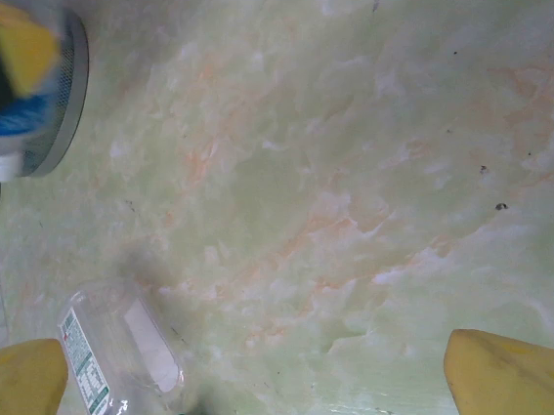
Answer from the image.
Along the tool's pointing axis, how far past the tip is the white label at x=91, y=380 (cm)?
10.9
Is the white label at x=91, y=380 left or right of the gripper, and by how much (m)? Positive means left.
0.105
